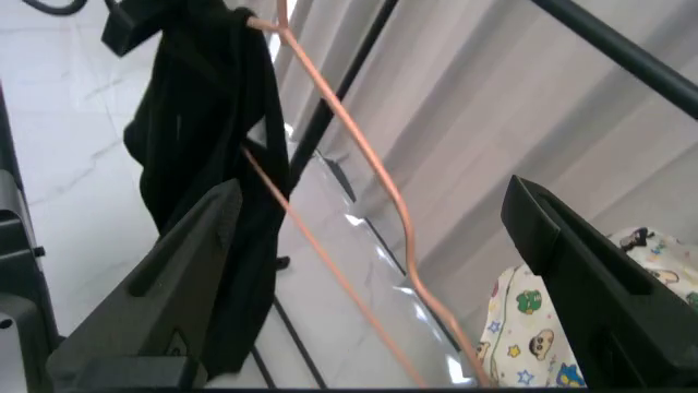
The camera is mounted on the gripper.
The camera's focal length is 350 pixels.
Operator: Is the surface at x=304, y=365 nearer the camera than the surface at x=323, y=52 is? True or false?
Robot: true
Operator: Using depth, how far is the surface at x=548, y=96 from the surface at x=421, y=166, in meters?
Robot: 0.55
Operator: Looking at this photo, what's the depth of the surface at x=421, y=166, in meters?
Robot: 1.48
Operator: Give me the depth of the surface at x=548, y=96. Use meters.
Robot: 1.05
Operator: What's the distance to the surface at x=465, y=83 from the camera position, in meters?
Robot: 1.25
Operator: Estimate the distance from the camera to the surface at x=526, y=305. Use meters.
Robot: 0.67
